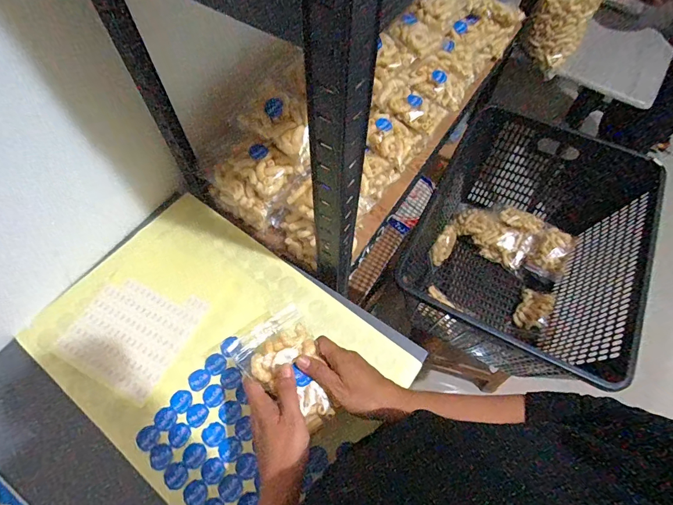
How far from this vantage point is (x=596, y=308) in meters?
0.762

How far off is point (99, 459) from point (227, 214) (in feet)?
1.252

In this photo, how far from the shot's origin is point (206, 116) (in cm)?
54.9

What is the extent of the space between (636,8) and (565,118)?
46.0 cm

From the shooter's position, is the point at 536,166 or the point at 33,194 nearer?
the point at 33,194

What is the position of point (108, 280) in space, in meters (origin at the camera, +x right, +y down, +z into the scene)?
(-0.345, 0.043, 0.567)

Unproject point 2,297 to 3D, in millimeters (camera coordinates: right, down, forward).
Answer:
(-443, 60, 497)

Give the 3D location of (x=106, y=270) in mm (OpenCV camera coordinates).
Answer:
(-352, 27, 573)

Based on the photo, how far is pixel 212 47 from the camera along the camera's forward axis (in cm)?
49.9

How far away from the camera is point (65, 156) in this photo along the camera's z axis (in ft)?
1.545

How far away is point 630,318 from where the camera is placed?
0.651 m

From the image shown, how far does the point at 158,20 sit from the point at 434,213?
0.698 meters

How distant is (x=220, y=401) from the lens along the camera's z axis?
0.489 meters

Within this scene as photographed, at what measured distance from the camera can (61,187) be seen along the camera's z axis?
1.585 feet

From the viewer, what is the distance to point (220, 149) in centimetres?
57.0

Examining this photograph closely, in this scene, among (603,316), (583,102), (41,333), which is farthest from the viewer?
(583,102)

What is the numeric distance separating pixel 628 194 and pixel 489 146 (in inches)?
12.77

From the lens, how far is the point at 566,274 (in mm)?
930

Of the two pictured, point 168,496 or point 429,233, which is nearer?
point 168,496

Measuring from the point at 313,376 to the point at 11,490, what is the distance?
15.11 inches

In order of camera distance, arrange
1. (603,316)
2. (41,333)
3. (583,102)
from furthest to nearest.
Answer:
1. (583,102)
2. (603,316)
3. (41,333)

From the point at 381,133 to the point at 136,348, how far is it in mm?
498

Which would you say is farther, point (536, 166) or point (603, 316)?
point (536, 166)
